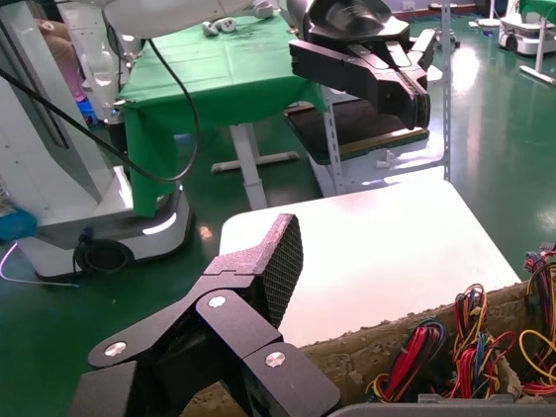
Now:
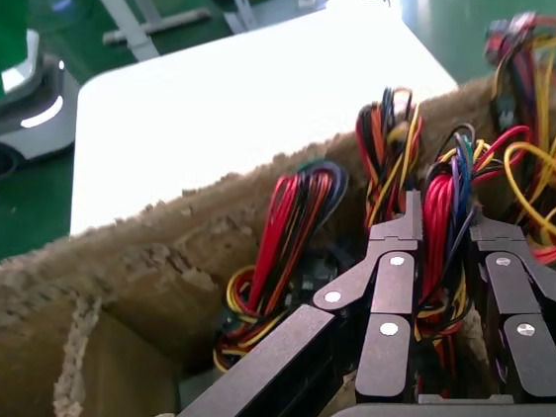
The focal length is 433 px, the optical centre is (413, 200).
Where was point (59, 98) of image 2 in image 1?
[174, 214]
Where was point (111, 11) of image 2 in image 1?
[241, 160]
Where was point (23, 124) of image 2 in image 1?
[144, 231]
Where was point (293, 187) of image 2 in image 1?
[422, 334]
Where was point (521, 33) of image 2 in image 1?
[545, 258]
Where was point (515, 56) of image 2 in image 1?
[541, 273]
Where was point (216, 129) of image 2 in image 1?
[321, 268]
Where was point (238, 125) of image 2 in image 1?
[338, 267]
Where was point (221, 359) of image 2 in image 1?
out of view
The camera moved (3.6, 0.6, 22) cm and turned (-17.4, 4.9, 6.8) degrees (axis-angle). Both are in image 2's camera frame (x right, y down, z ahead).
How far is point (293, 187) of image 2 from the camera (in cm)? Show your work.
In image 1: (422, 334)
Lens distortion: small
With the camera's turn undone = (422, 334) rotated by (17.4, -4.9, -6.8) degrees = (393, 199)
Disparity in x = 393 - 293 = 100 px
Pixels from centre = 393 - 413 = -20 px
Depth = (focal length · move right - pixels from centre · move ahead) / disparity = (433 · 3.6 - (-20) · 22) / 100 = (1558.8 - (-440)) / 100 = 1998.8 / 100 = 20.0 cm
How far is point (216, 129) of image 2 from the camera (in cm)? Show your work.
In image 1: (321, 268)
Lens distortion: small
With the camera's turn undone = (321, 268) rotated by (17.4, -4.9, -6.8) degrees = (283, 149)
Disparity in x = 283 - 216 = 67 px
Pixels from centre = 283 - 413 = -130 px
Depth = (focal length · move right - pixels from centre · move ahead) / disparity = (433 · 3.6 - (-130) · 22) / 67 = (1558.8 - (-2860)) / 67 = 4418.8 / 67 = 66.0 cm
